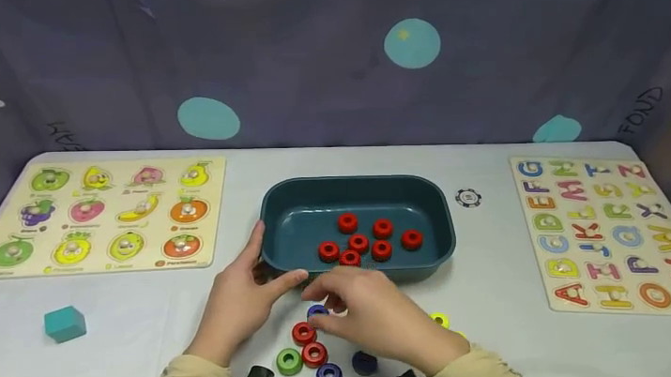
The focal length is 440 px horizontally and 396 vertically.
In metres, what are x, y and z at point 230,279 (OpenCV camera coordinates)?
(-0.112, 0.108, 0.475)

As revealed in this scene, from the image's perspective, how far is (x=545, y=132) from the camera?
73.3 centimetres

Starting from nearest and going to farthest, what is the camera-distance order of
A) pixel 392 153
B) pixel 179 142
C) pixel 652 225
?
pixel 652 225
pixel 179 142
pixel 392 153

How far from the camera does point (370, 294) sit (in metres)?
0.390

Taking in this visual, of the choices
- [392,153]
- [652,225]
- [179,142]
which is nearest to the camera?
[652,225]

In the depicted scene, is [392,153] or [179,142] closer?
[179,142]

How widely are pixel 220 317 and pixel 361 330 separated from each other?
0.495 feet

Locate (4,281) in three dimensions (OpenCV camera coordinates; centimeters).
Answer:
(-41.8, 13.2, 57.9)

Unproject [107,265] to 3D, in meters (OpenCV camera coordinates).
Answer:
(-0.296, 0.112, 0.590)

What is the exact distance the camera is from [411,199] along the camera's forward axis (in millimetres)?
628

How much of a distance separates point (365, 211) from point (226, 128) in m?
0.265

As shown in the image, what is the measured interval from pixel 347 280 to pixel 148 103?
1.483 feet

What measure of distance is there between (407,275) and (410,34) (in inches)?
13.81

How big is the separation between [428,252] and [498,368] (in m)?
0.255

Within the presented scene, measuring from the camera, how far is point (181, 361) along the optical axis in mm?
420

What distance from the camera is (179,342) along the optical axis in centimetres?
52.6

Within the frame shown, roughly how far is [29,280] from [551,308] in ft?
2.166

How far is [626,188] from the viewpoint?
0.660 meters

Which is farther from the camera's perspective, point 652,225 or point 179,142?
point 179,142

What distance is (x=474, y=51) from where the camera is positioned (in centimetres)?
60.2

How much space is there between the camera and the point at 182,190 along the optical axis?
681 mm

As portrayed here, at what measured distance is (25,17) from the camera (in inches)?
21.66
